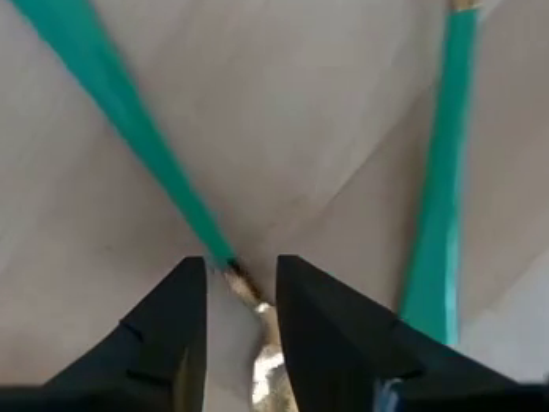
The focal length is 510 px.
### I want to know how far the surface at (259, 264) is from the camera.
[A] 11.7 cm
[B] 25.3 cm
[A] 11.7 cm

### Give me the range from the camera to the surface at (422, 18).
[A] 10.6 cm
[B] 7.5 cm
[A] 10.6 cm

### What's the as-the-crow-flies distance from the surface at (2, 160) to the surface at (267, 322)?
[A] 6.9 cm
[B] 2.6 cm
[C] 1.6 cm
[D] 4.2 cm
[A] 6.9 cm

### Of the surface at (284, 89) and the surface at (500, 270), which lies nearer to the camera?
[A] the surface at (500, 270)
[B] the surface at (284, 89)
[B] the surface at (284, 89)

